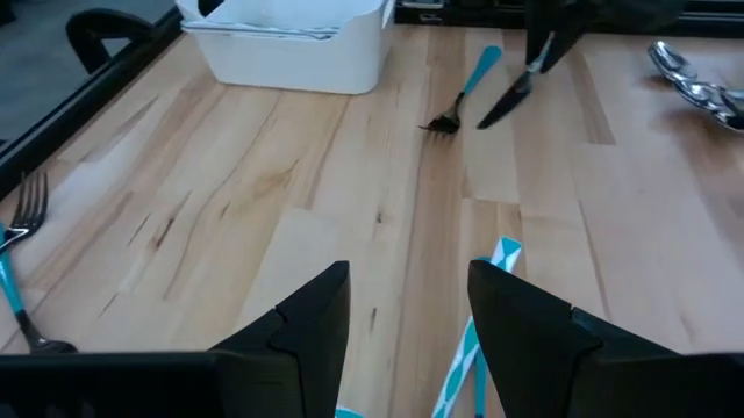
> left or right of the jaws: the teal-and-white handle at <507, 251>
right
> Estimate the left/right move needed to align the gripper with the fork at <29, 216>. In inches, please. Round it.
left 11
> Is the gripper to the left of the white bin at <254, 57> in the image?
Nope
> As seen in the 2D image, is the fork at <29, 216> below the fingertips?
Nope
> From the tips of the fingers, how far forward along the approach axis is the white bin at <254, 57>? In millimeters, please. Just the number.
299
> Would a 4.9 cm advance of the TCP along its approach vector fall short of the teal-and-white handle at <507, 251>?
Yep
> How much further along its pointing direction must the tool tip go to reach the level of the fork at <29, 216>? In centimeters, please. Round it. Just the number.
17
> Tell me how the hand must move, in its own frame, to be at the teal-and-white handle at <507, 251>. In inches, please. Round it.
right 3, down 2, forward 5
